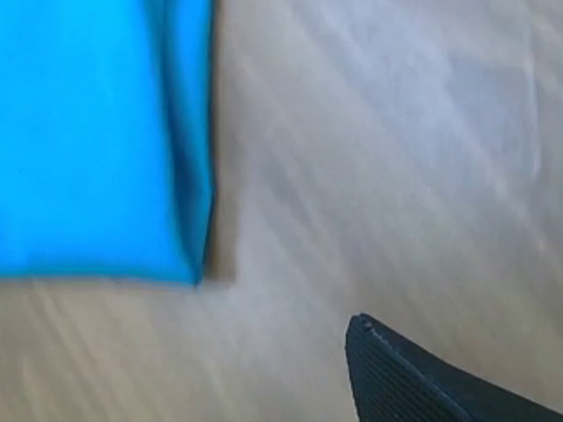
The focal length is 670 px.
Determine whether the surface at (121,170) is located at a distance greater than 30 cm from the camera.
no
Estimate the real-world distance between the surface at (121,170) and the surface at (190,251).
3.9 cm
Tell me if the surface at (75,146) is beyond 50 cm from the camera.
no
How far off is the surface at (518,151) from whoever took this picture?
21.7 cm
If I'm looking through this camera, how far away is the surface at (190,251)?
24.0 cm
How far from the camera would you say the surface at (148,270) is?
23.8 cm
